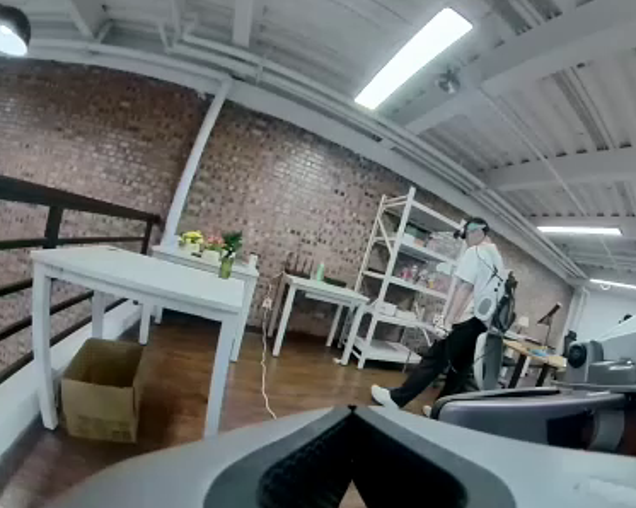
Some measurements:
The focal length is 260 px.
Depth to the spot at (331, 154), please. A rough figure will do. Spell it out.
two hundred thirty-one centimetres
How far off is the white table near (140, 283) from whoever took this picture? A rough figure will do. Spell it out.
sixty-nine centimetres
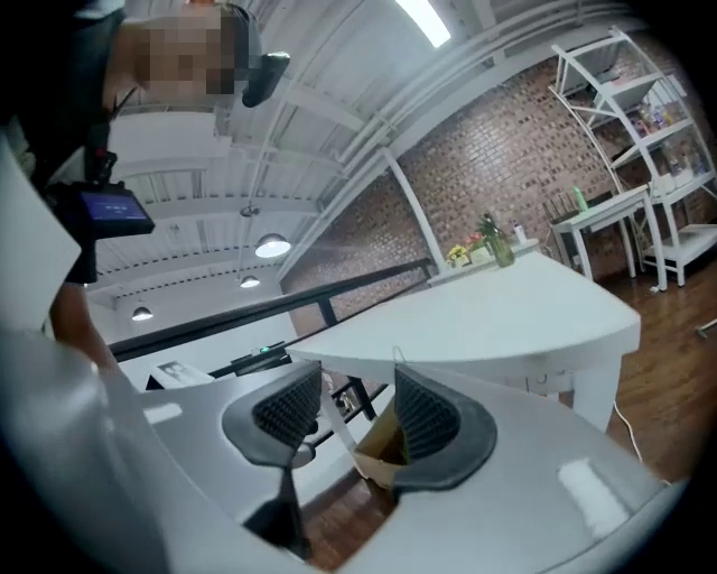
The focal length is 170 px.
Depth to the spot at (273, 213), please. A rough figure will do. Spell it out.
two hundred twenty-eight centimetres
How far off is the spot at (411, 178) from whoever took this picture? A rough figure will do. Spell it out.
one hundred fifty-eight centimetres
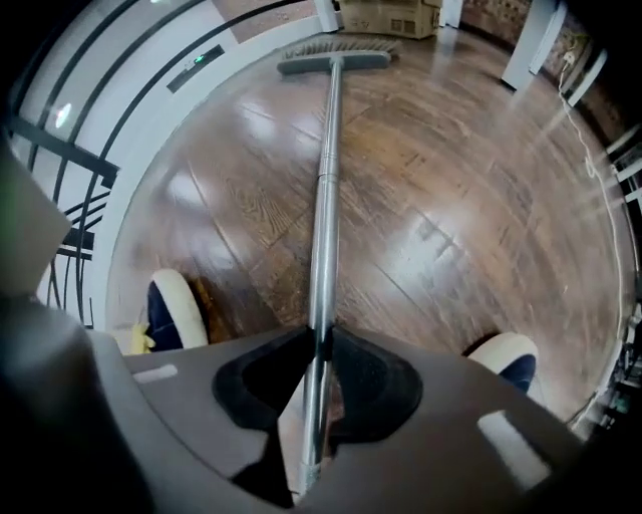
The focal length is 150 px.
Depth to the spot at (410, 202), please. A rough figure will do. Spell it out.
ten centimetres
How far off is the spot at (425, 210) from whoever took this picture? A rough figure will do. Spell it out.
nine centimetres
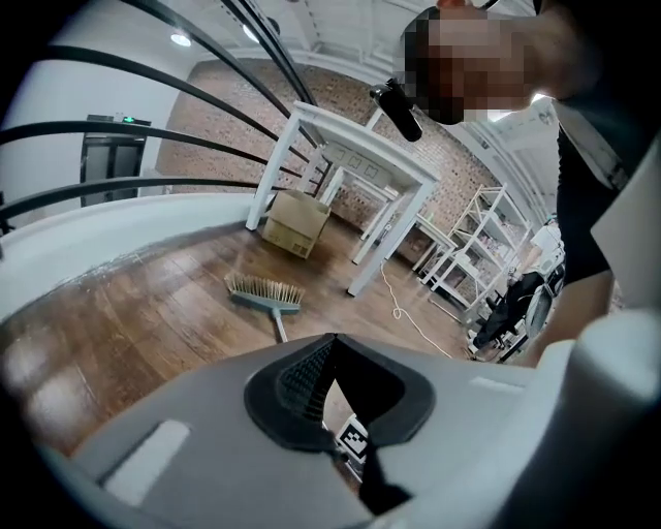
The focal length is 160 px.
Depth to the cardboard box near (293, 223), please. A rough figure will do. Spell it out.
seventy-one centimetres
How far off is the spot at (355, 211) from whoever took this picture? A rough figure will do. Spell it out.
two hundred one centimetres
